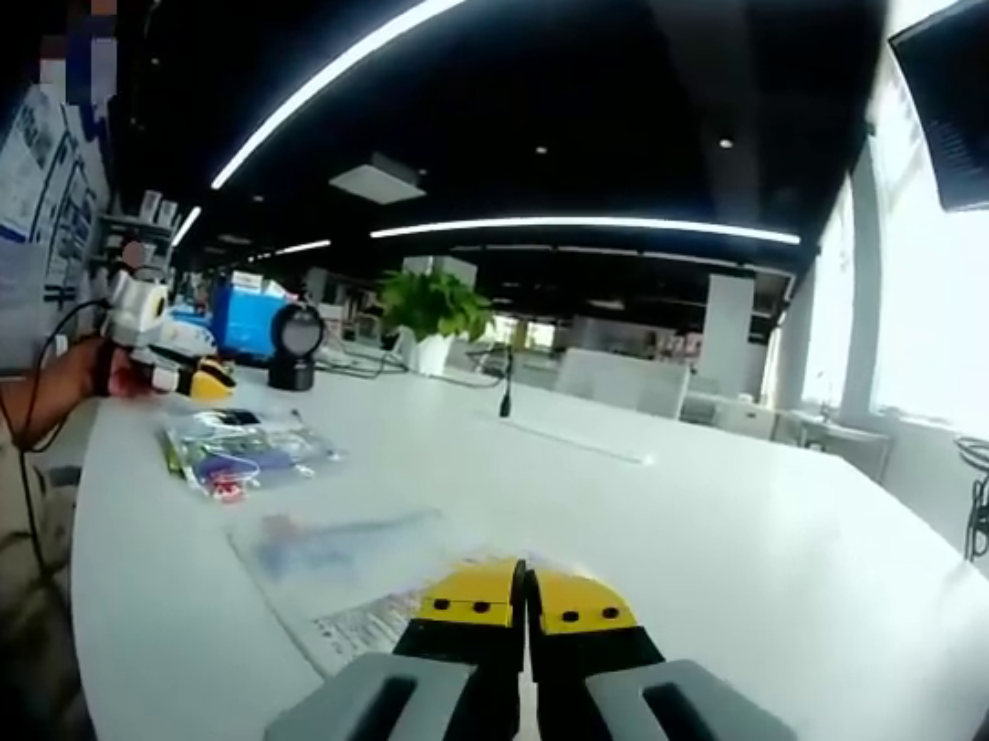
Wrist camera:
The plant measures 0.172 m across.
